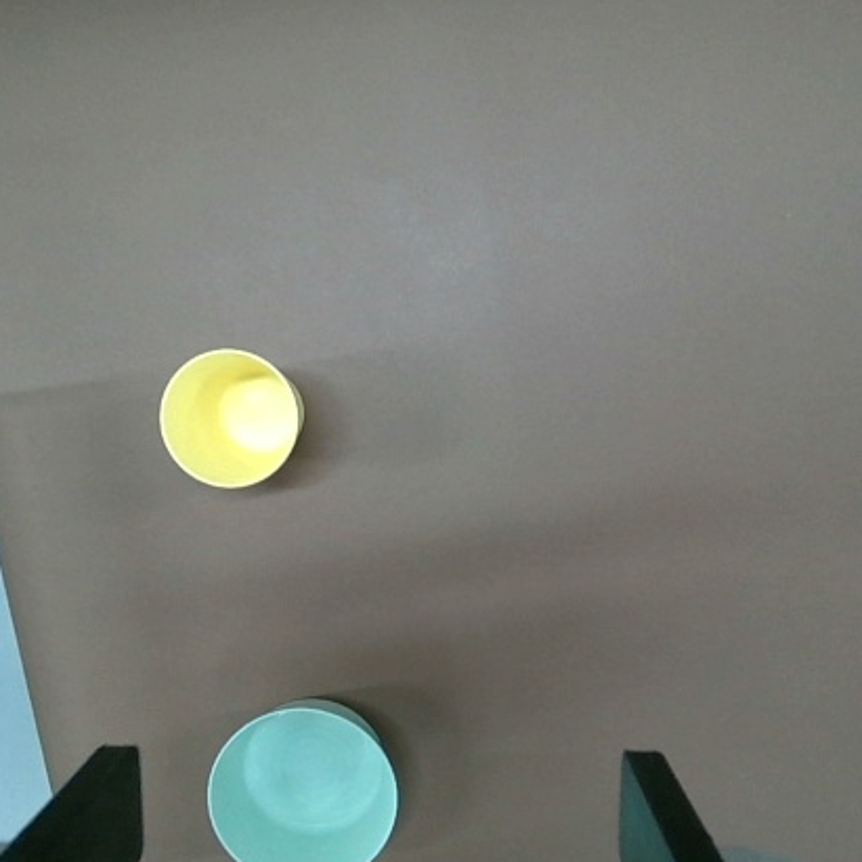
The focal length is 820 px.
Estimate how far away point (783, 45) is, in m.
0.495
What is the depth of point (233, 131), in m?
0.503
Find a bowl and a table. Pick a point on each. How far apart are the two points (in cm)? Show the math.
Bowl: at (300, 798), depth ≈ 55.1 cm
Table: at (703, 256), depth ≈ 51.2 cm
Difference across the image ≈ 44.4 cm
Depth difference = 55.1 - 51.2 = 3.9 cm
Total distance = √(difference across the image² + depth difference²) = √(44.4² + 3.9²) = 44.6 cm
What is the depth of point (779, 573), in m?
0.538
